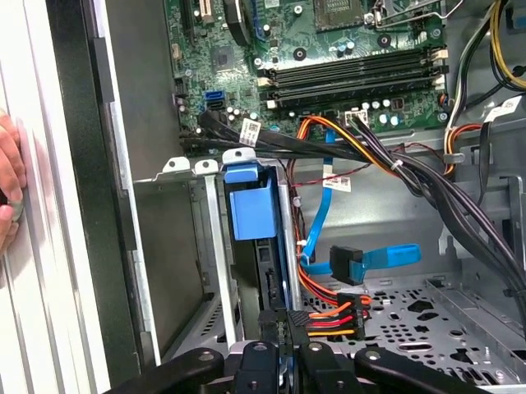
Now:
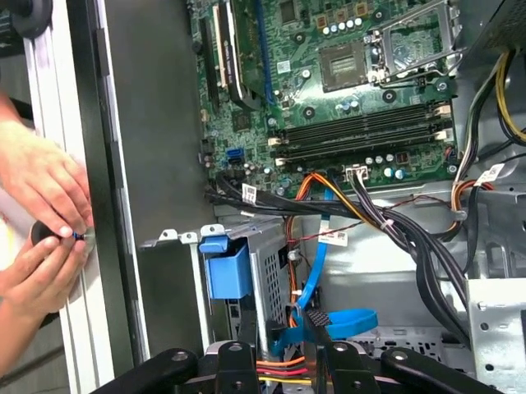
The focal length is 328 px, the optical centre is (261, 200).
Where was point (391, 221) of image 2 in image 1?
[401, 161]
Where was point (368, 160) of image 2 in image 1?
[365, 105]
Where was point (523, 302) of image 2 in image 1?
out of view
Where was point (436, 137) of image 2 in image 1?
[435, 81]
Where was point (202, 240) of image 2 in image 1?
[223, 170]
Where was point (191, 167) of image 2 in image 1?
[165, 109]
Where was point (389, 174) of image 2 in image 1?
[384, 120]
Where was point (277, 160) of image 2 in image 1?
[269, 102]
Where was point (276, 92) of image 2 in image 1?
[266, 27]
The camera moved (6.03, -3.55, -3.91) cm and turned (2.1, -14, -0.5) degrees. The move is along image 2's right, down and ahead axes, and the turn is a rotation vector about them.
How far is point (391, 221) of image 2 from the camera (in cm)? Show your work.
Match in image 1: (401, 161)
Lens distortion: small
Without the rotation = (401, 161) rotated by (-2.1, 14, 0.5) degrees = (509, 170)
Parallax in x = 509 - 391 = 118 px
Pixels from centre = 509 - 261 = 248 px
Depth = (focal length * move right - pixels from centre * move ahead) / parallax = (328 * 6.03 - 248 * (-3.91)) / 118 = (1977.84 - (-969.68)) / 118 = 2947.52 / 118 = 25.0 cm
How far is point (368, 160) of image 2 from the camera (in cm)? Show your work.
Match in image 1: (365, 105)
Lens distortion: small
Without the rotation = (365, 105) rotated by (-2.1, 14, 0.5) degrees = (462, 109)
Parallax in x = 462 - 368 = 94 px
Pixels from centre = 462 - 261 = 201 px
Depth = (focal length * move right - pixels from centre * move ahead) / parallax = (328 * 6.03 - 201 * (-3.91)) / 94 = (1977.84 - (-785.91)) / 94 = 2763.75 / 94 = 29.4 cm
